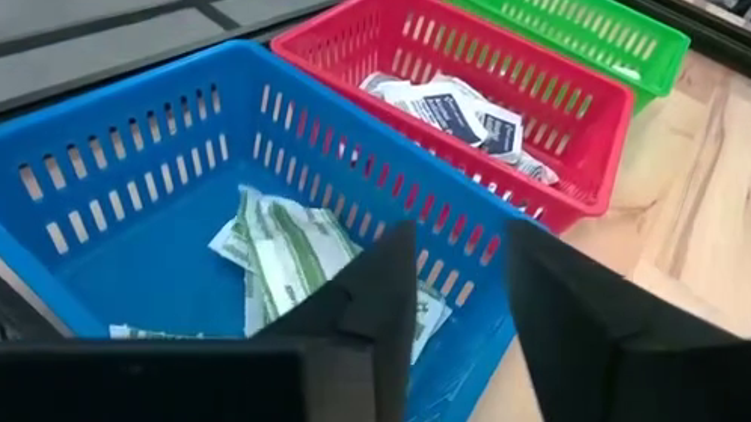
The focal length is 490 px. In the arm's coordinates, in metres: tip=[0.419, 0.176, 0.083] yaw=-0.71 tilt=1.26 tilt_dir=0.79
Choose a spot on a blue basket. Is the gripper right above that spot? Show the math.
Blue basket: at (89, 186)
Spot straight below the gripper: (396, 419)
Gap right in the picture ≈ -0.116 m
Gap up in the picture ≈ 0.054 m
Picture right, in the arm's axes = (cos(yaw), sin(yaw)) = (cos(-0.71), sin(-0.71)) = (0.758, -0.652)
Picture up, in the arm's axes = (-sin(yaw), cos(yaw)) = (0.652, 0.758)
Move = gap right * picture right + gap up * picture up = -0.116 * (0.758, -0.652) + 0.054 * (0.652, 0.758) = (-0.053, 0.117) m
Target = tip + move = (0.419, 0.176) + (-0.053, 0.117) = (0.366, 0.293) m
Length of the move = sqrt((-0.053)^2 + 0.117^2) = 0.128 m
Lined up (within 0.02 m)? 0.128 >= 0.02, so no
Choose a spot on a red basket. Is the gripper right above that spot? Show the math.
Red basket: at (394, 32)
Spot straight below the gripper: (396, 419)
Gap right in the picture ≈ -0.016 m
Gap up in the picture ≈ 0.207 m
Picture right, in the arm's axes = (cos(yaw), sin(yaw)) = (cos(-0.71), sin(-0.71)) = (0.758, -0.652)
Picture up, in the arm's axes = (-sin(yaw), cos(yaw)) = (0.652, 0.758)
Move = gap right * picture right + gap up * picture up = -0.016 * (0.758, -0.652) + 0.207 * (0.652, 0.758) = (0.123, 0.167) m
Target = tip + move = (0.419, 0.176) + (0.123, 0.167) = (0.542, 0.343) m
Length of the move = sqrt(0.123^2 + 0.167^2) = 0.207 m
Lined up (within 0.02 m)? 0.207 >= 0.02, so no
